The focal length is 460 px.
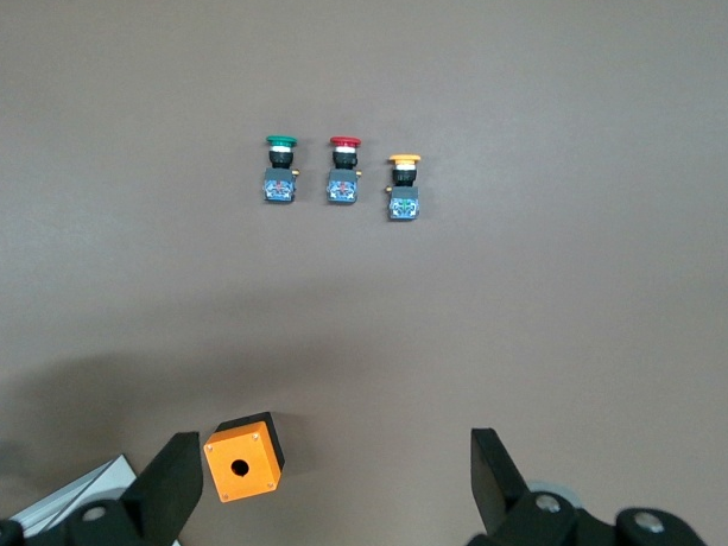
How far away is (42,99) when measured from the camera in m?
0.571

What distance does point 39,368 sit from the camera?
61.1 cm

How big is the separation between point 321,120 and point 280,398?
36.3cm

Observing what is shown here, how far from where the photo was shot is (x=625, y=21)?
547mm

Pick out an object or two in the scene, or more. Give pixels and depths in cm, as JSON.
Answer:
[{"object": "button", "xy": [278, 165], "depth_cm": 55.8}]

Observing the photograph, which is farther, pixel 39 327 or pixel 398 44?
pixel 39 327

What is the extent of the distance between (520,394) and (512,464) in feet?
1.709

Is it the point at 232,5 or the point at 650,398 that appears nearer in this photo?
the point at 232,5

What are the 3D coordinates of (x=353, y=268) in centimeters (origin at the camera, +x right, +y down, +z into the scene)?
(-1.4, -0.5, 59.0)

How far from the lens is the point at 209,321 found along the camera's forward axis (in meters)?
0.601

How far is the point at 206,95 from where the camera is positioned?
1.861ft

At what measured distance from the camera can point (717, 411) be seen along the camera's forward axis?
602 mm

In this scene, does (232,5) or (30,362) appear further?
(30,362)

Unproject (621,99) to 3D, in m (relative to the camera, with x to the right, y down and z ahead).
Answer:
(0.317, -0.214, 0.558)

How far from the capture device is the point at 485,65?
55.7 cm

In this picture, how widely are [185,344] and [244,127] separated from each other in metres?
0.291

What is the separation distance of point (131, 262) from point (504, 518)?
59.0cm

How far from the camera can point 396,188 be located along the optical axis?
55.2 cm
